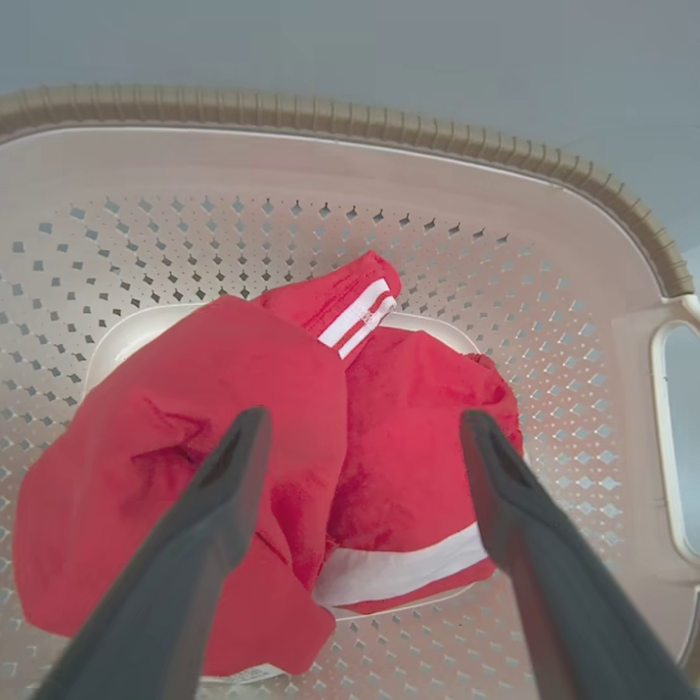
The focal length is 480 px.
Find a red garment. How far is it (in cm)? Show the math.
Location: (408, 555)
Endpoints: (405, 603), (444, 344)
Apparent size = sqrt((444 - 405)^2 + (603 - 344)^2) = 262 px
True size ≈ 11.5 cm
Distance = focal length * true size / apparent size = 480 * 11.5 / 262 = 21.1 cm
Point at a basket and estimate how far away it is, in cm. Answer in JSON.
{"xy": [86, 208], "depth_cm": 18.5}
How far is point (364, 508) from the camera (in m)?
0.20
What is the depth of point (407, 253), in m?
0.24
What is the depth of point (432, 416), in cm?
20.6
